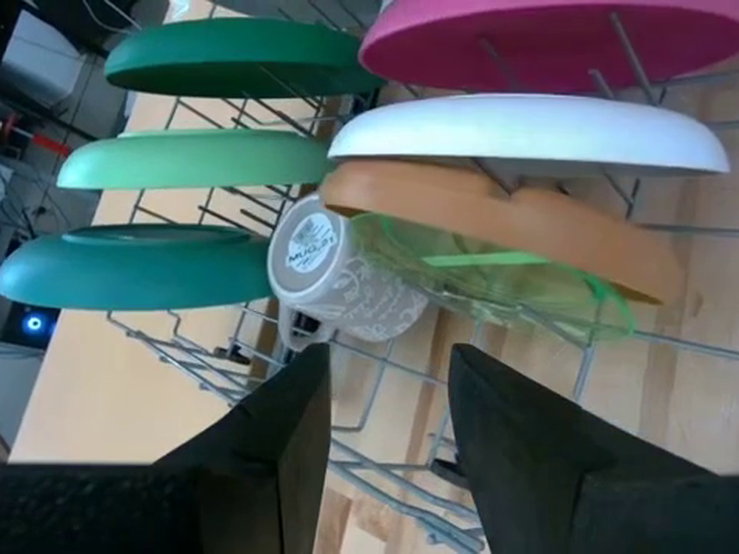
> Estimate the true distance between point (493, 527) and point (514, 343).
12.3 inches.
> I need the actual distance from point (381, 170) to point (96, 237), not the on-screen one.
9.3 inches.
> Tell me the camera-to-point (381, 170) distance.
8.4 inches.
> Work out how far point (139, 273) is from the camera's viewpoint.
12.5 inches.
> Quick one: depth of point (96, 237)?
13.4 inches.
